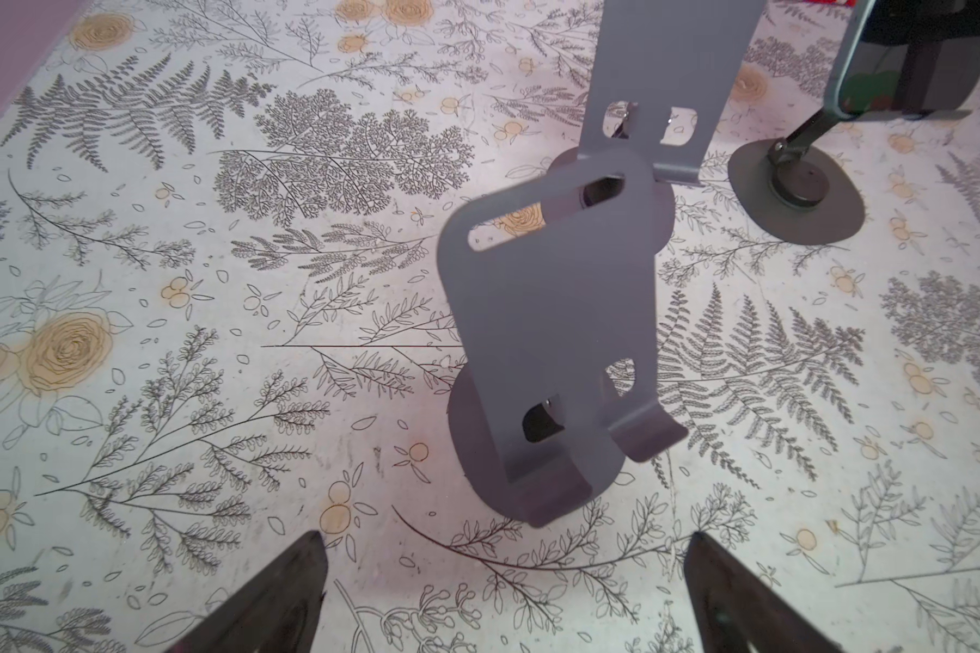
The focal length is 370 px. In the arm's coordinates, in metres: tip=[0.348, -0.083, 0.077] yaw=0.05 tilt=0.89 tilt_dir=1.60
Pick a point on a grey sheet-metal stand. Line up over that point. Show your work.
Grey sheet-metal stand: at (546, 429)
Where the gripper would land: (498, 541)
Error right in the image ≈ 0.014 m
Error up in the image ≈ 0.031 m
Image right, in the arm's axes = (cos(yaw), sin(yaw)) = (cos(0.05), sin(0.05)) = (0.999, 0.050)
Image up, in the arm's axes = (-sin(yaw), cos(yaw)) = (-0.050, 0.999)
Move = error right × image right + error up × image up = 0.014 × (0.999, 0.050) + 0.031 × (-0.050, 0.999) = (0.012, 0.032) m
Target = tip + move = (0.348, -0.083) + (0.012, 0.032) = (0.360, -0.051) m
Distance to move = √(0.012² + 0.032²) = 0.034 m
Lined up before the move (within 0.02 m)? 0.034 ≥ 0.02, so no
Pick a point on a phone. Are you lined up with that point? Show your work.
Phone: at (916, 50)
Where the gripper would land: (498, 541)
Error right in the image ≈ 0.181 m
Error up in the image ≈ 0.183 m
Image right, in the arm's axes = (cos(yaw), sin(yaw)) = (cos(0.05), sin(0.05)) = (0.999, 0.050)
Image up, in the arm's axes = (-sin(yaw), cos(yaw)) = (-0.050, 0.999)
Move = error right × image right + error up × image up = 0.181 × (0.999, 0.050) + 0.183 × (-0.050, 0.999) = (0.172, 0.192) m
Target = tip + move = (0.348, -0.083) + (0.172, 0.192) = (0.520, 0.109) m
Distance to move = √(0.172² + 0.192²) = 0.258 m
Lined up (within 0.02 m)? 0.258 ≥ 0.02, so no
